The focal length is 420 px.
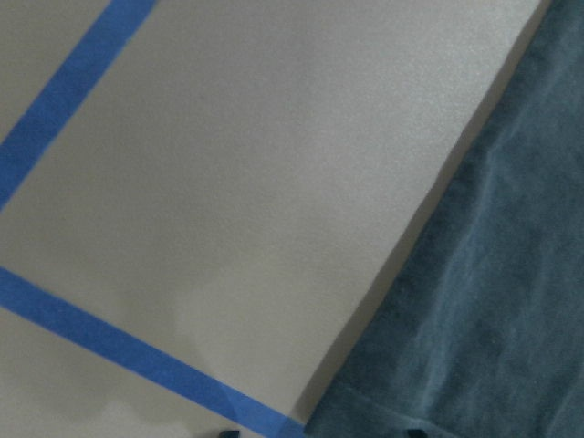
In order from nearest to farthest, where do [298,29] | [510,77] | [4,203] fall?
1. [4,203]
2. [298,29]
3. [510,77]

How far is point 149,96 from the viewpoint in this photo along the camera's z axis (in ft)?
0.432

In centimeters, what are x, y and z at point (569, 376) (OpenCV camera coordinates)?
(13.2, 7.4, 20.1)

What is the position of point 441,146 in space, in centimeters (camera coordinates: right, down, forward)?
(5.8, -2.9, 16.6)

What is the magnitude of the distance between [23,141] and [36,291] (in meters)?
0.045

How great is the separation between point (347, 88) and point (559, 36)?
0.331 feet

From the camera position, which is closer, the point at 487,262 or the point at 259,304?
the point at 259,304

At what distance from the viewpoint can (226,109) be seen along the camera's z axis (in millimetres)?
139

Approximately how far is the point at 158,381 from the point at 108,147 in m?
0.078

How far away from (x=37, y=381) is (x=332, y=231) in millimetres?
108

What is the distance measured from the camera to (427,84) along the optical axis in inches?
6.36

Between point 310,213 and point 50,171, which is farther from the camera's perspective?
point 310,213

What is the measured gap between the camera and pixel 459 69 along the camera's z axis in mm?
165

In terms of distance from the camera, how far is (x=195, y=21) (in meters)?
0.133

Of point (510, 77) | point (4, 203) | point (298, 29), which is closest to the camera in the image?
point (4, 203)

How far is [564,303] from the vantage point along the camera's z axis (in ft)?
0.639

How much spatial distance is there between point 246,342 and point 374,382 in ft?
0.176

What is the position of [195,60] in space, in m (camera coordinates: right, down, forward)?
(-0.031, -0.051, 0.135)

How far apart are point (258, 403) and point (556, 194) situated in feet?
0.504

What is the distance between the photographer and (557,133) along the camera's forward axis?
7.18 inches

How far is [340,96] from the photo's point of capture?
5.95 inches

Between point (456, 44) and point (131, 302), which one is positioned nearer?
point (131, 302)

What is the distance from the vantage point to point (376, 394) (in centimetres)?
16.5
